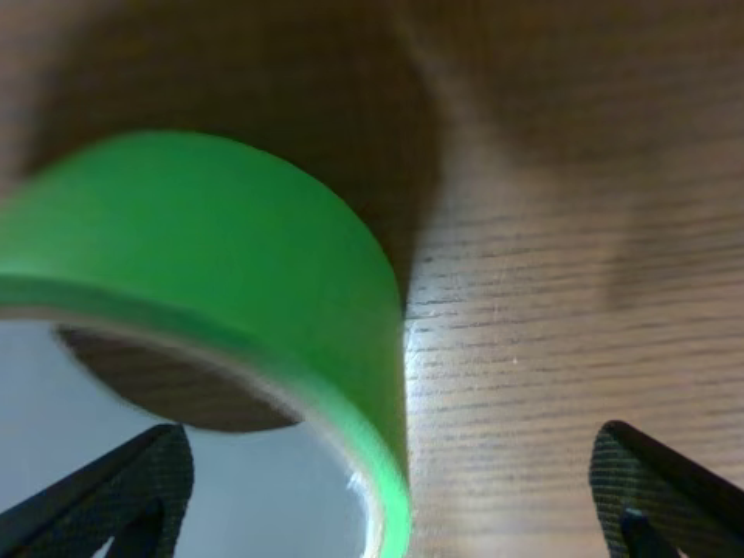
* **the green tape roll at (174, 241) z-depth:** 61 mm
* **the green tape roll at (174, 241) left/right of gripper:** Left
* **Wrist camera up/down from the gripper axis toward the green tape roll at (174, 241):** Up
